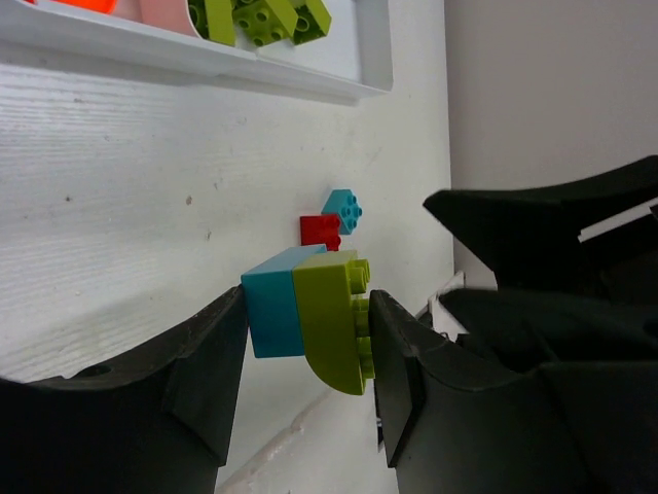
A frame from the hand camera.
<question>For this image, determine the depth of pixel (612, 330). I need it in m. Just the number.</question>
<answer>0.160</answer>
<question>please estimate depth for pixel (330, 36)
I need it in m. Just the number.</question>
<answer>0.375</answer>
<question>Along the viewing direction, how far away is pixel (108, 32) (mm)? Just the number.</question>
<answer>170</answer>
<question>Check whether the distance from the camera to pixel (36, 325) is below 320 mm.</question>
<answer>Yep</answer>
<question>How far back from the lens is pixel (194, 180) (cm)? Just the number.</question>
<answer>25.5</answer>
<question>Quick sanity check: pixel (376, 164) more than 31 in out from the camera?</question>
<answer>Nope</answer>
